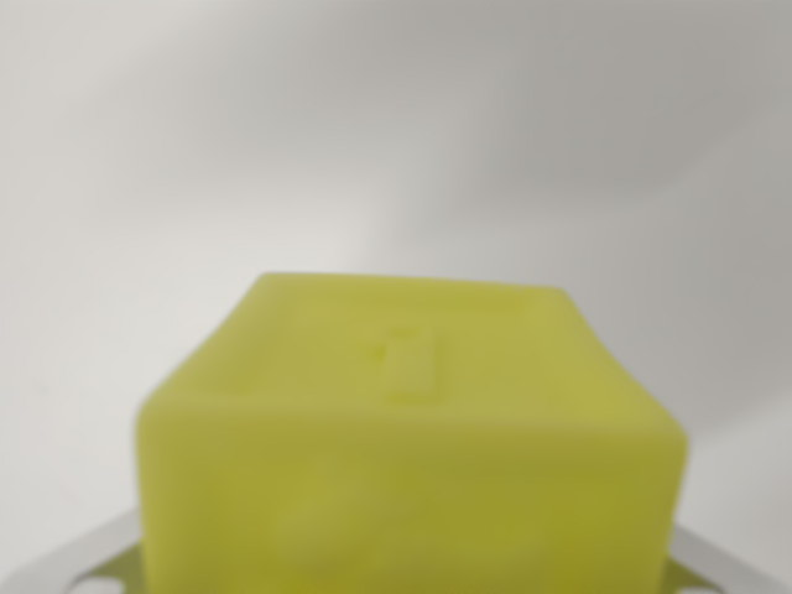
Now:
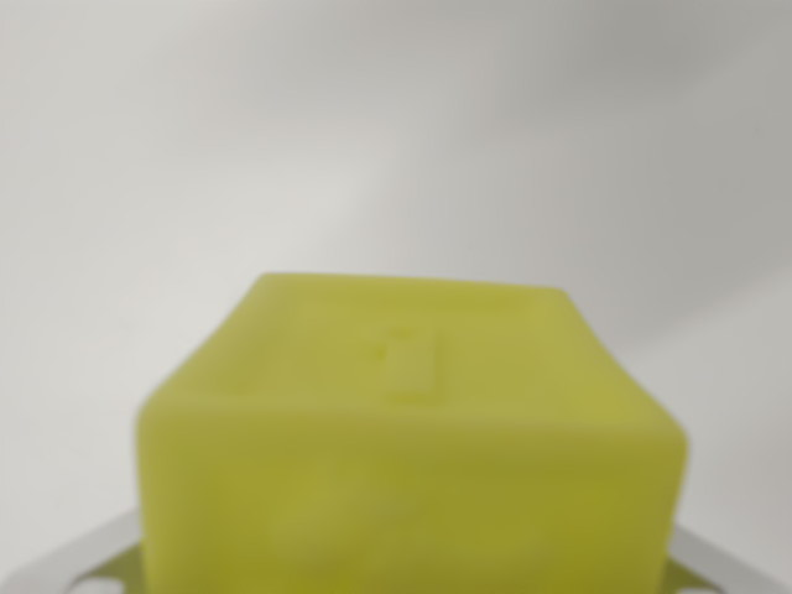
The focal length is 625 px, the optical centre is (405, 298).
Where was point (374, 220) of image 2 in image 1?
[362, 256]
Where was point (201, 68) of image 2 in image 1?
[128, 57]
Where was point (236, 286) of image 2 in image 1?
[184, 341]
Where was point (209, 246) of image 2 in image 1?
[147, 290]
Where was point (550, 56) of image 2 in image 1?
[597, 39]
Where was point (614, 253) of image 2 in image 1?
[676, 297]
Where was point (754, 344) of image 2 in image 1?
out of view
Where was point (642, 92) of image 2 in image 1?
[720, 87]
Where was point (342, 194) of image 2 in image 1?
[320, 223]
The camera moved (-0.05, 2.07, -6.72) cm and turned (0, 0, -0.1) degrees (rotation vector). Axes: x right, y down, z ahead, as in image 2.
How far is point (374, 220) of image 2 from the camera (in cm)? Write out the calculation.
Same point in image 1: (362, 256)
Lens distortion: small
Corrected for the turn = (362, 256) rotated by (0, 0, 0.1) degrees = (362, 256)
Parallax in y = 256 − 220 = 36 px
Pixels from centre = 256 − 298 = -42 px
Depth = (focal length × move down − pixels from centre × move ahead) ÷ parallax = (625 × 2.07 − (-42) × (-6.72)) ÷ 36 = (1293.75 − 282.24) ÷ 36 = 1011.51 ÷ 36 = 28.1 cm
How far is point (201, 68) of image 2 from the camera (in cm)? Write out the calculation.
Same point in image 1: (128, 57)
Lens distortion: small
Corrected for the turn = (128, 57) rotated by (0, 0, 0.1) degrees = (128, 57)
Parallax in x = 128 − 201 = -73 px
Pixels from centre = 128 − 405 = -277 px
Depth = (focal length × move right − pixels from centre × move ahead) ÷ parallax = (625 × (-0.05) − (-277) × (-6.72)) ÷ (-73) = (-31.25 − 1861.44) ÷ (-73) = -1892.69 ÷ (-73) = 25.9 cm
